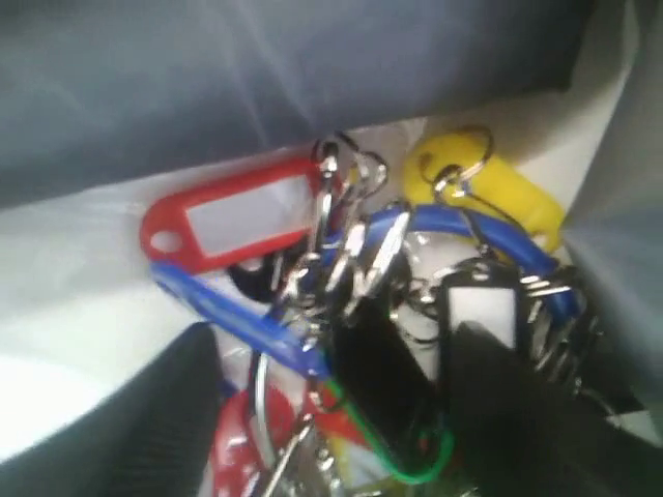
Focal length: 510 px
Which is the far one, the spot at pixel (84, 298) or the spot at pixel (132, 404)? Answer in a sentence.
That would be the spot at pixel (84, 298).
In this image, is the spot at pixel (599, 440) over 2 inches away from the camera?
yep
Estimate the distance that separates the spot at pixel (81, 472) and the spot at pixel (84, 298). Report lengths in inches. Answer in a sentence.
They're about 2.8 inches apart.
Please estimate how far the spot at pixel (455, 407) lies from the spot at pixel (599, 440). Report lengths in inches. Tell me briefly.
1.7 inches
The spot at pixel (489, 422) to the spot at pixel (543, 382), how far? Report lengths in inches. Tell me briefly.
About 0.5 inches.
Which one is farther, camera-wise: the spot at pixel (81, 472) or the spot at pixel (489, 422)? Tell me briefly.
the spot at pixel (489, 422)
distance camera the spot at pixel (455, 407)
Report lengths in inches. Tell me briefly.
Around 4.4 inches.
